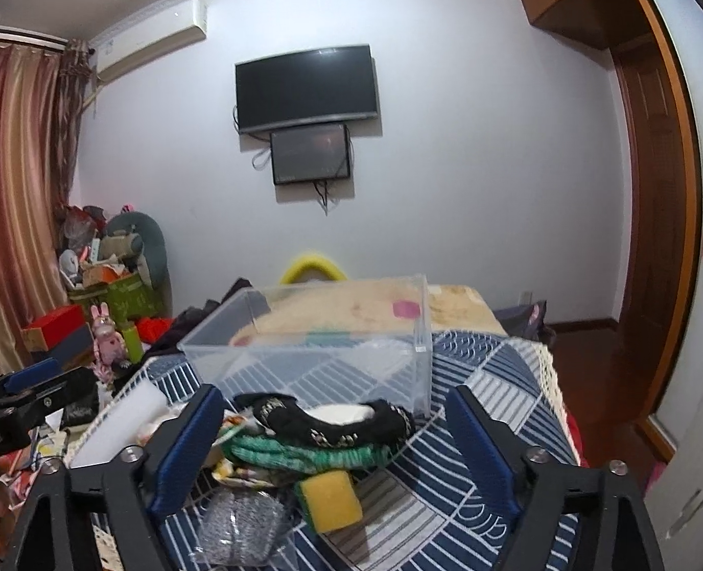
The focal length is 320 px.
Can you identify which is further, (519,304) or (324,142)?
(519,304)

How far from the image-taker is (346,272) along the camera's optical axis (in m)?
1.690

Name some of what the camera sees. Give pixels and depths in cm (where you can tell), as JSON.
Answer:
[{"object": "yellow-green sponge", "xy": [331, 501], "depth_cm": 14.0}, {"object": "clear plastic box", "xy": [321, 348]}, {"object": "bag", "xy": [244, 526], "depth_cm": 15.0}, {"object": "blue patterned cloth", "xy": [435, 467], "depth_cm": 21.0}, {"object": "black slipper", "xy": [343, 434], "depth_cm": 16.8}, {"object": "TV", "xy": [306, 90], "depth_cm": 135.6}]

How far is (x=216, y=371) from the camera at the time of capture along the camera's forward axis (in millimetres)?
292

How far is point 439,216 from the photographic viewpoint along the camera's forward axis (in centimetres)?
158.2

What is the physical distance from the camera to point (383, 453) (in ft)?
0.578

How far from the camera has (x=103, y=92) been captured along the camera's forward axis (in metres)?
1.348

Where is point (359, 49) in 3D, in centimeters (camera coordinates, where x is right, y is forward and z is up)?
(6.4, 128.0, 120.7)

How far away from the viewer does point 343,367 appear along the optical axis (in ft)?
0.837

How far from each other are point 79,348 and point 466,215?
6.214 ft

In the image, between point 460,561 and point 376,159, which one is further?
point 376,159

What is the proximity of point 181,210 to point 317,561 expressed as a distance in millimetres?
1852

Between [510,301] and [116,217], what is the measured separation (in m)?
2.433

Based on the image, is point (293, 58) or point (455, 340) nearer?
point (455, 340)

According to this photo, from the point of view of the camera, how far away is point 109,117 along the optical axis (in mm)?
1409

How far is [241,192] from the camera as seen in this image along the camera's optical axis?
1577 mm

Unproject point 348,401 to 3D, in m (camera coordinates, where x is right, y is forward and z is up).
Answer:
(-0.002, 0.273, -0.105)

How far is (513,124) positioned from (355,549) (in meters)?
1.867
